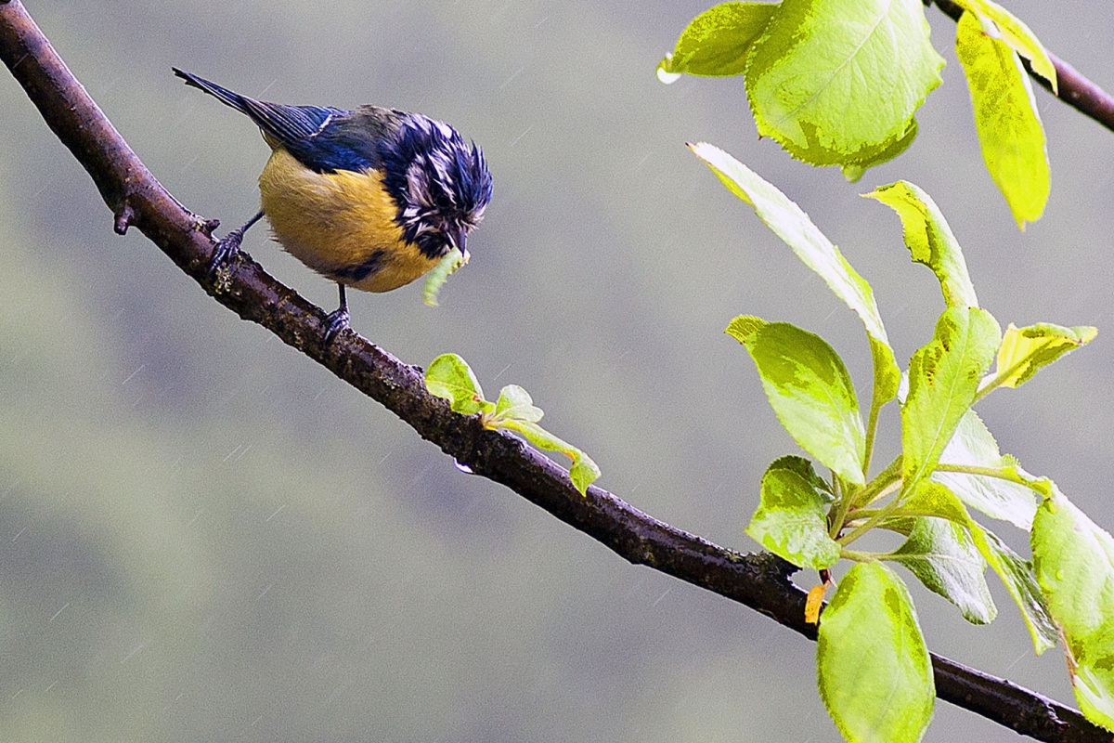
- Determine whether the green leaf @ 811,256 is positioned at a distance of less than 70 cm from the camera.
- yes
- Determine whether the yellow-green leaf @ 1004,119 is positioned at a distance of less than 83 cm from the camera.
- yes
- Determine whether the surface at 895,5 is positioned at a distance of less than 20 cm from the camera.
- no
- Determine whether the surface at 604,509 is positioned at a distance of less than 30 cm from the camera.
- no
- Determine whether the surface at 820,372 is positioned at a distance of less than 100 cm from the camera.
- yes
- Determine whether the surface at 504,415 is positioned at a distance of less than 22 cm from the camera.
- no
